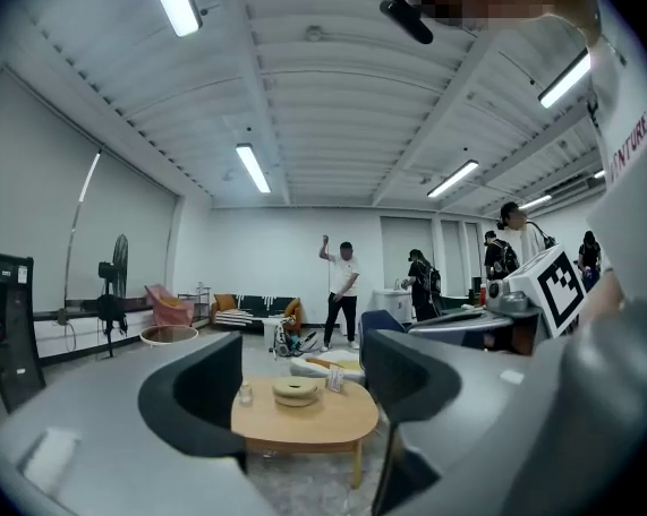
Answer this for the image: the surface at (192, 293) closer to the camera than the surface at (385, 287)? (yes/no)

yes

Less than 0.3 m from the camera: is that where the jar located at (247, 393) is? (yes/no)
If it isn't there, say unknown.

no

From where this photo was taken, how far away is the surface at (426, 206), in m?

4.04

